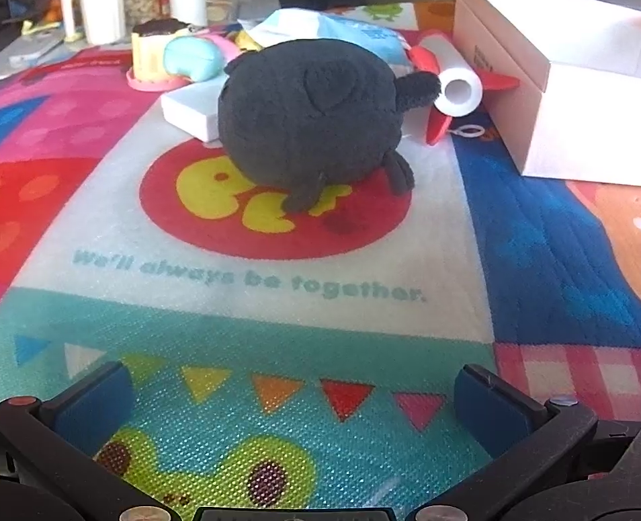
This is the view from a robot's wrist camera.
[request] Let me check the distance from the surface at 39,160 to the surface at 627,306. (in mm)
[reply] 313 millimetres
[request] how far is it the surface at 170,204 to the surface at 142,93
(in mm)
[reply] 143 millimetres
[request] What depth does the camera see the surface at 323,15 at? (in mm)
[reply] 303 millimetres
